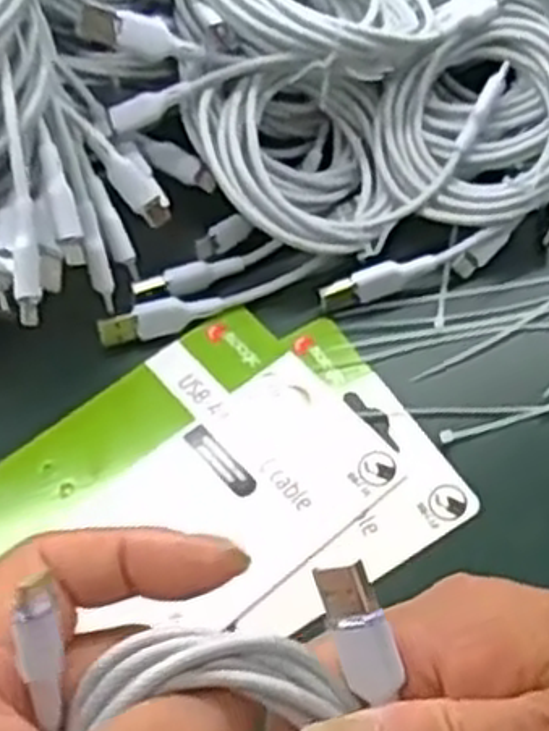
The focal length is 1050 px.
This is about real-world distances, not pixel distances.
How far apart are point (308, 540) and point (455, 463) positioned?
0.200 feet

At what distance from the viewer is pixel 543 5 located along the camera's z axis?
1.385ft

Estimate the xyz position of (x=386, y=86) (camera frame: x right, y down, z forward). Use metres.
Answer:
(0.046, -0.112, 0.424)

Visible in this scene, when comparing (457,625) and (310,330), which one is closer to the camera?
(457,625)

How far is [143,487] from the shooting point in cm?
37.3

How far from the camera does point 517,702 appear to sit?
0.722 ft

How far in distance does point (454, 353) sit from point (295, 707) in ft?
0.64

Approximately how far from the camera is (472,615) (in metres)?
0.23

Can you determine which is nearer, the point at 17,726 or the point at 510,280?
the point at 17,726

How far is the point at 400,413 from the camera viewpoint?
0.39 metres

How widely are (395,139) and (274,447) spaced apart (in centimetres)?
13.7

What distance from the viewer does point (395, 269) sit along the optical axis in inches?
15.95

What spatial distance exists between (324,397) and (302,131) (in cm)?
12.1

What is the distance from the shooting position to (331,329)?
1.329 feet

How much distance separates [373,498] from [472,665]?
5.49 inches

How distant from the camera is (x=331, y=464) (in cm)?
37.3

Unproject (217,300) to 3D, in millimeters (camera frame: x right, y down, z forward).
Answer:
(-21, -25, 406)

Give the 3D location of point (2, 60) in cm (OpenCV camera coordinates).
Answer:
(-8.5, -9.6, 34.2)

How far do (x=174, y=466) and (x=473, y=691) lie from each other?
0.562 ft

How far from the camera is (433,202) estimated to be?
16.27 inches

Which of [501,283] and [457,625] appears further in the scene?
[501,283]
